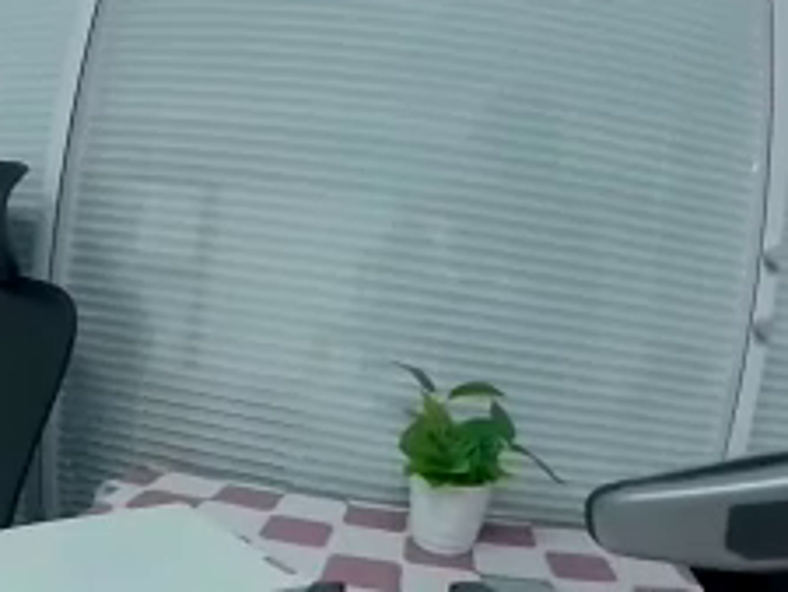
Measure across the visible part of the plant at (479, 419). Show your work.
Actual span ≈ 13.1 cm
Endpoints: (479, 383), (479, 485)
Span in pixels = 485 − 383 = 102 px
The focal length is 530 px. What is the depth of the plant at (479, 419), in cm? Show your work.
Distance = focal length × actual span ÷ span in pixels = 530 × 13.1 ÷ 102 = 68.1 cm
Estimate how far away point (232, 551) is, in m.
0.441
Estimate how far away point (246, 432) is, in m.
0.764
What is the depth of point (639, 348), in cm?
71.9
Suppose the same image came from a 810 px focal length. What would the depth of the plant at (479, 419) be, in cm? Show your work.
Distance = focal length × actual span ÷ span in pixels = 810 × 13.1 ÷ 102 = 104.0 cm
